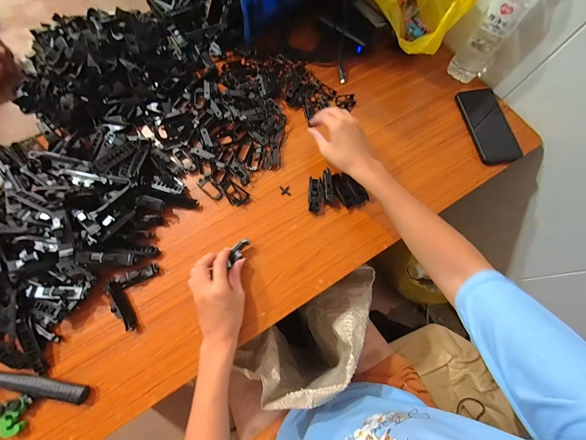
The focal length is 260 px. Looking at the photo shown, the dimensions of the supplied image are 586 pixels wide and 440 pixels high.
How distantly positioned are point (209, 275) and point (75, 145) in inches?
13.53

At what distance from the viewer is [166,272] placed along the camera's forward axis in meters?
0.414

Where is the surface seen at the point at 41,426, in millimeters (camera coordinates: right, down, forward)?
(-332, 273, 342)

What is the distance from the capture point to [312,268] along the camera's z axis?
0.420 meters

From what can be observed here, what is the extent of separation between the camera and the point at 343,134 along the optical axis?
1.266 feet

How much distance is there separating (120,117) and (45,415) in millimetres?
469

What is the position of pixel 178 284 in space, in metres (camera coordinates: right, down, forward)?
(-0.183, 0.102, 0.412)

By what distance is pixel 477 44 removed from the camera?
0.525 metres

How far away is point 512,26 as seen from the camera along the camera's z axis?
466 mm

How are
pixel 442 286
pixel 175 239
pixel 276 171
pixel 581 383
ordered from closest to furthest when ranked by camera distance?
pixel 581 383, pixel 442 286, pixel 175 239, pixel 276 171

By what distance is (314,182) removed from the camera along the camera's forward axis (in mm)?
465

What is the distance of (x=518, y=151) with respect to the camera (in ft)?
1.658

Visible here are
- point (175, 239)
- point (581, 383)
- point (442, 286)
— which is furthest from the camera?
point (175, 239)

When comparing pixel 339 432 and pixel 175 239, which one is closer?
pixel 339 432

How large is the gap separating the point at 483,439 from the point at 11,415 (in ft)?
1.785

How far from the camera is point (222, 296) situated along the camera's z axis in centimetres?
35.2

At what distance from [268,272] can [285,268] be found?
0.028 m

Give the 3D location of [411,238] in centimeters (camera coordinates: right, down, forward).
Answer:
(16.5, 2.6, 36.1)

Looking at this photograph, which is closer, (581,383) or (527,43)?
(581,383)

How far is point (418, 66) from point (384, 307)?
83.3 centimetres

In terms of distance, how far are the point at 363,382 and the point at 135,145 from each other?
603 millimetres

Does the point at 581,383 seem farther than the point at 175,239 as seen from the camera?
No

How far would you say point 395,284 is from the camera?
3.189ft
